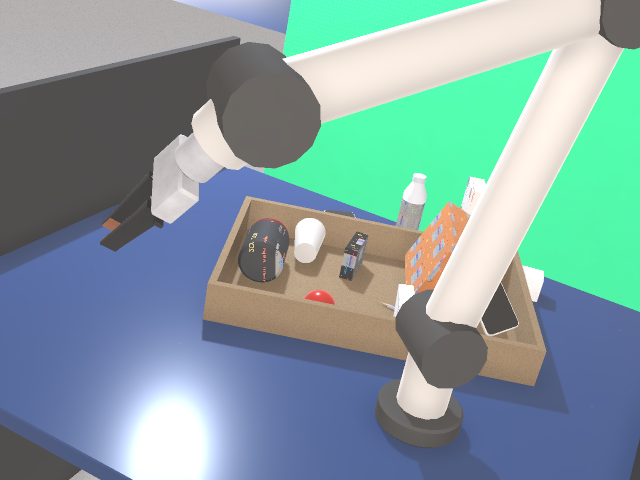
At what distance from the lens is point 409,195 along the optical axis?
1.907m

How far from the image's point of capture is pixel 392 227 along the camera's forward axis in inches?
71.05

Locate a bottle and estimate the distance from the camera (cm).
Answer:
(412, 203), 190.9 cm

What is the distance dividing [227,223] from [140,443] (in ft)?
2.452

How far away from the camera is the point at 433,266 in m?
1.592

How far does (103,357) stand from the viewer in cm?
133.8

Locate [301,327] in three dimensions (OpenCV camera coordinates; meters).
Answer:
(-0.033, 0.154, 1.477)

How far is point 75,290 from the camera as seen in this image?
4.917 feet

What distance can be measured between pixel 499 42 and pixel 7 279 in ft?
3.187

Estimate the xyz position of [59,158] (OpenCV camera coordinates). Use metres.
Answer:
(-0.500, -0.157, 1.610)

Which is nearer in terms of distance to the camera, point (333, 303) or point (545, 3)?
point (545, 3)

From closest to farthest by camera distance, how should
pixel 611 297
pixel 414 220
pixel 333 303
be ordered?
pixel 333 303 → pixel 414 220 → pixel 611 297

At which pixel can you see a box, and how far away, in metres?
[353,256], 1.684 metres

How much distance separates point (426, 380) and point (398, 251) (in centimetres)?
62.7

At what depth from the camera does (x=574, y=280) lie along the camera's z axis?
217.1cm

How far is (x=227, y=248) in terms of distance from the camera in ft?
5.195

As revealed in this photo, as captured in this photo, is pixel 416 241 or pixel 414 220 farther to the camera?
pixel 414 220

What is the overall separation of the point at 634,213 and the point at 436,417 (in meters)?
1.017

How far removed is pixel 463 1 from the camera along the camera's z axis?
206.6 cm
